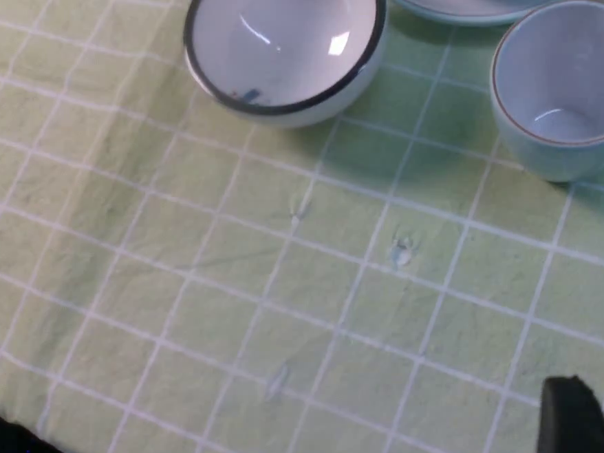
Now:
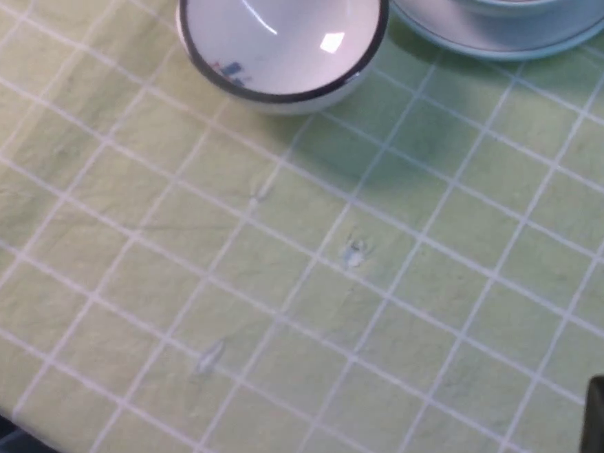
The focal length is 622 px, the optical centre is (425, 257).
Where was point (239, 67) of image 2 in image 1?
[257, 93]
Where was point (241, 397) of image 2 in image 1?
[313, 418]
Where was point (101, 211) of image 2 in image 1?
[155, 258]
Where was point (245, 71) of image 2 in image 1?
[264, 94]
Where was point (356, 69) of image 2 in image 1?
[362, 61]
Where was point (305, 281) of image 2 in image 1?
[357, 289]
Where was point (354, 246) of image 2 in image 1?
[400, 245]
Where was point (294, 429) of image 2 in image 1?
[371, 442]
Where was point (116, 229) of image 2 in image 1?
[172, 272]
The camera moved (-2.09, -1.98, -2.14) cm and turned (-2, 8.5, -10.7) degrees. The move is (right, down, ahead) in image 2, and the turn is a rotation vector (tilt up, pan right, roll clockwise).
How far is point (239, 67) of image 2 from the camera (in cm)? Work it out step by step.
Same point in image 1: (257, 93)
Lens distortion: small
Without the rotation = (257, 93) rotated by (2, -8.5, 10.7) degrees = (190, 22)
Parallax in x = 190 - 239 = -49 px
Pixels from centre = 190 - 425 = -235 px
Depth = (focal length * move right - pixels from centre * move ahead) / parallax = (622 * (-2.09) - (-235) * (-2.14)) / (-49) = (-1299.98 - 502.9) / (-49) = -1802.88 / (-49) = 36.8 cm
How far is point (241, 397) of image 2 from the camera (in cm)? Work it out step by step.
Same point in image 1: (313, 418)
Lens distortion: small
Without the rotation = (313, 418) rotated by (2, -8.5, 10.7) degrees = (189, 368)
Parallax in x = 189 - 241 = -52 px
Pixels from centre = 189 - 425 = -236 px
Depth = (focal length * move right - pixels from centre * move ahead) / parallax = (622 * (-2.09) - (-236) * (-2.14)) / (-52) = (-1299.98 - 505.04) / (-52) = -1805.02 / (-52) = 34.7 cm
